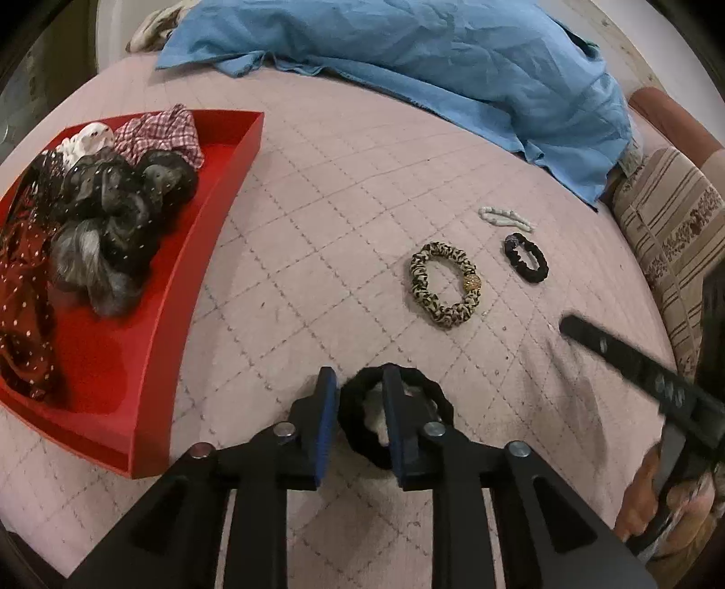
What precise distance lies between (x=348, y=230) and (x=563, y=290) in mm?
225

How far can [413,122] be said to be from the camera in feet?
1.025

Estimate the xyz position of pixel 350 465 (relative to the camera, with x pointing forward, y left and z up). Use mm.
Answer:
(107, 5, -71)

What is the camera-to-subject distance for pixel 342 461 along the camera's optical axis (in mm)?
107

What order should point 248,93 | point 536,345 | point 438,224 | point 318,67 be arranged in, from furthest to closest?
1. point 318,67
2. point 248,93
3. point 438,224
4. point 536,345

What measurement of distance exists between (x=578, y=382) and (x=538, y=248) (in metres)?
0.138

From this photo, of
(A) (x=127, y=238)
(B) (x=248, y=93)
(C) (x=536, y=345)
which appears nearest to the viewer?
(A) (x=127, y=238)

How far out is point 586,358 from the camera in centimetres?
19.3

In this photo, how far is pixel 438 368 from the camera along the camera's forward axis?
0.480 feet

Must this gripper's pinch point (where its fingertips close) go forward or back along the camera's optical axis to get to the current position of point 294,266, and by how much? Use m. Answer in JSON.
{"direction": "forward", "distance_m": 0.022}

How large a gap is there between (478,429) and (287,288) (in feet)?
0.428

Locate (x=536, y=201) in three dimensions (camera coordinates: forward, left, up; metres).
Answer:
(0.311, -0.244, 0.141)

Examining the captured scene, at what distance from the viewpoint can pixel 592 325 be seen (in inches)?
5.23

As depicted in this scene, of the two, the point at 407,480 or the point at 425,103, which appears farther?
the point at 425,103

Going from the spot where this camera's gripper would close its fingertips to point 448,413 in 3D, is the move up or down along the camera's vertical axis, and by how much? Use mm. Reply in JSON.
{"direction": "down", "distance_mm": 20}

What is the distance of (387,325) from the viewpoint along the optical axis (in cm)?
15.1

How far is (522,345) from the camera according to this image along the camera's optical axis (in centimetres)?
17.5

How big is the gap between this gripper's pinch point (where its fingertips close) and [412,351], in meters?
0.034

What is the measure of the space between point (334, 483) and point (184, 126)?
239 mm

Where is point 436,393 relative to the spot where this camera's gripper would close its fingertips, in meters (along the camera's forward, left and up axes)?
(-0.002, -0.037, -0.009)

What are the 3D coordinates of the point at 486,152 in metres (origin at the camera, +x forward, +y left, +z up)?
(0.339, -0.188, 0.225)

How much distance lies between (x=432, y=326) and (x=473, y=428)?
0.211ft

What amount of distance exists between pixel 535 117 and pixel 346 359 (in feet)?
1.852

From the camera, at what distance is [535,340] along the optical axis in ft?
0.599

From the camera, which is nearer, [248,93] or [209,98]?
[209,98]

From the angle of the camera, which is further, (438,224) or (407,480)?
(438,224)

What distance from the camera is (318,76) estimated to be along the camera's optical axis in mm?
335
